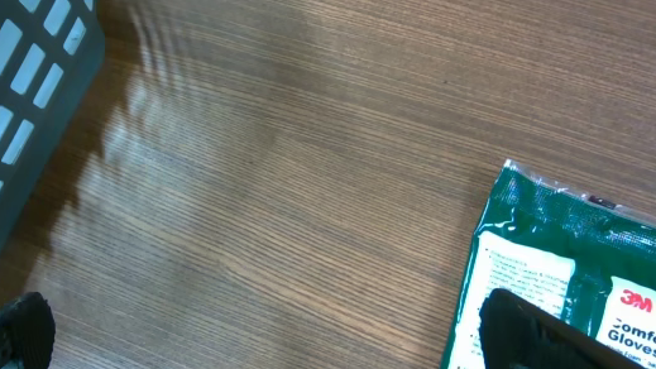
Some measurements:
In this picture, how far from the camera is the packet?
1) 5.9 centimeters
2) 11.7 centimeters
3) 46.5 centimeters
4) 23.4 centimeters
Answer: 4
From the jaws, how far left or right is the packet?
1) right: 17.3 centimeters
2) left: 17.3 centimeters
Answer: 1
